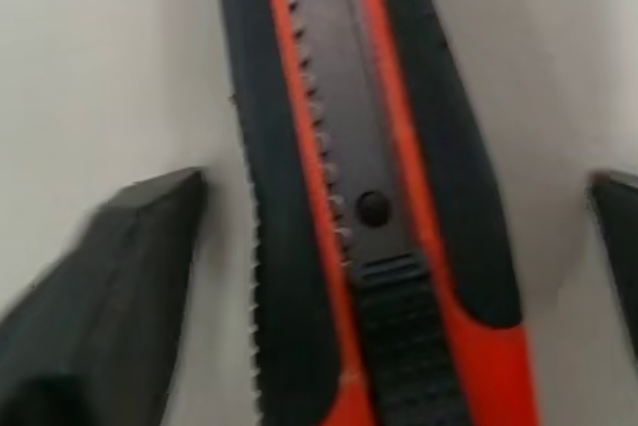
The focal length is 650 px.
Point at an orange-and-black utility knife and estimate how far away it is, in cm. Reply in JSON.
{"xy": [398, 387], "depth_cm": 7.8}
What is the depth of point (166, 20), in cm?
10.4
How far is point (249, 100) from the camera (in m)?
0.089
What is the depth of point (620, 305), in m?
0.094
